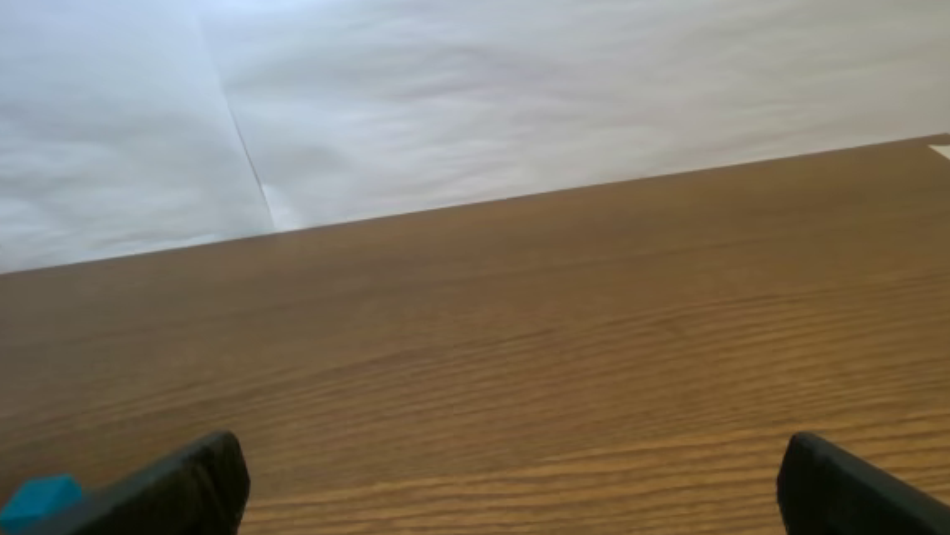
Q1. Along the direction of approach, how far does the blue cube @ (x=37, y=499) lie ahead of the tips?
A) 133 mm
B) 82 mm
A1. A

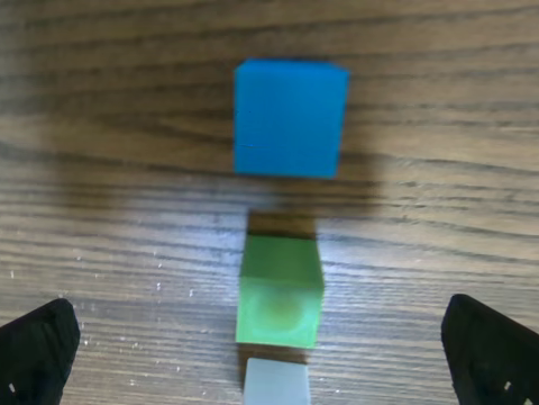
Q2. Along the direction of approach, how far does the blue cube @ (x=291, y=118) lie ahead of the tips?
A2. 16 mm

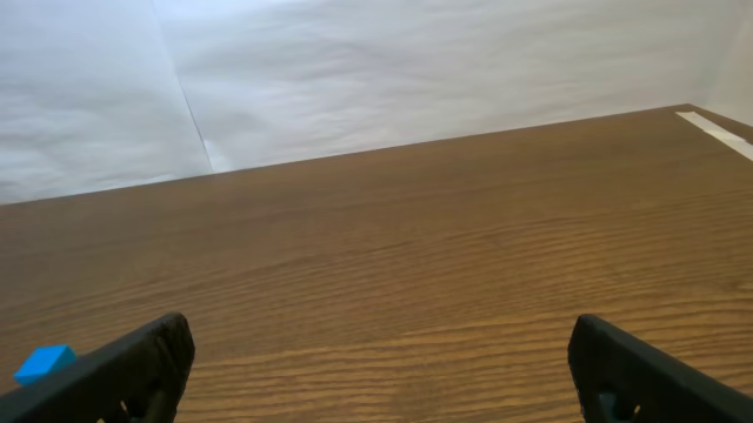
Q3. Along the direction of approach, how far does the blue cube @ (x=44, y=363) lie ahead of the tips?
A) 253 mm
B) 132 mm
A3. B

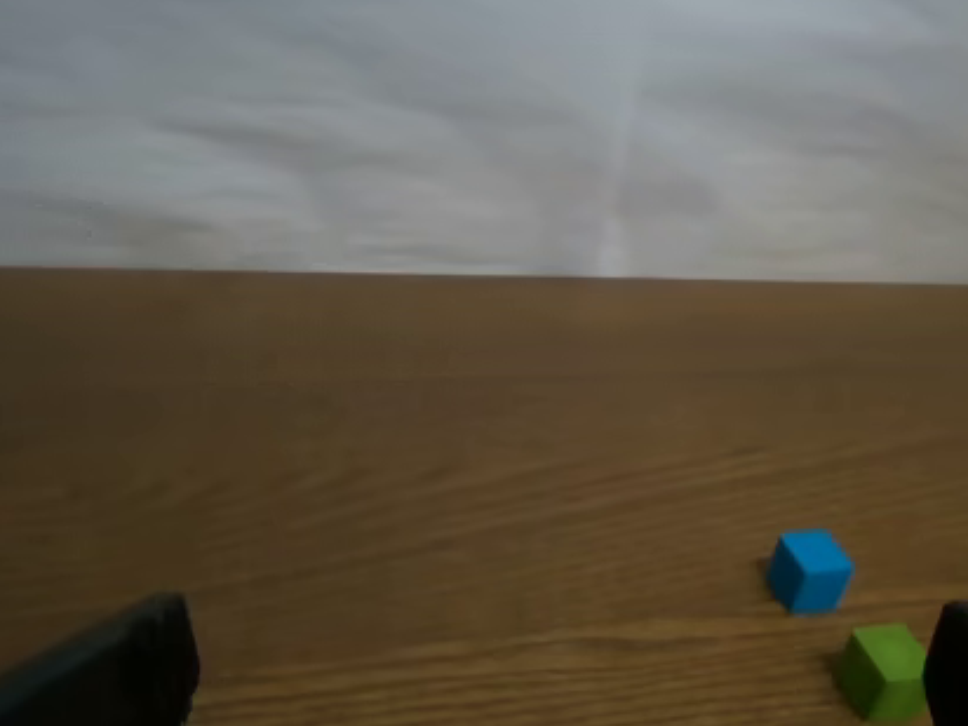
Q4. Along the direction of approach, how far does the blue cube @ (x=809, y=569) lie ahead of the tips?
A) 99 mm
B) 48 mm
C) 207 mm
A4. C

